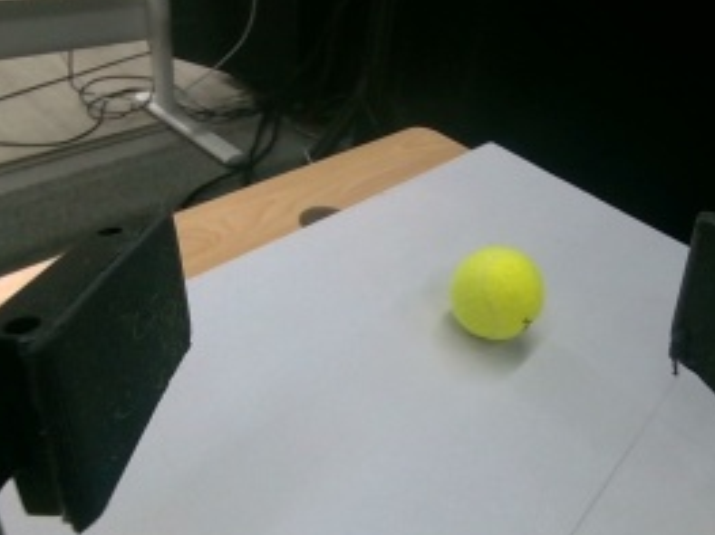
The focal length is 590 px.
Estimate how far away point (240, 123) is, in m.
2.051
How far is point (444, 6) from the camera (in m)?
1.471
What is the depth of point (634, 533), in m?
0.333
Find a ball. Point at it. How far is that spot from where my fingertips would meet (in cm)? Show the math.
Where the fingertips would meet: pixel (419, 267), depth ≈ 10.8 cm
Ball: pixel (496, 291), depth ≈ 39.3 cm
Forward = object depth - fingertip depth = 39.3 - 10.8 = 28.5 cm
Right of the fingertips ≈ 6.3 cm
Down from the fingertips ≈ 0.4 cm
Straight-line distance = √(forward² + right² + down²) = √(28.5² + 6.3² + 0.4²) = 29.2 cm
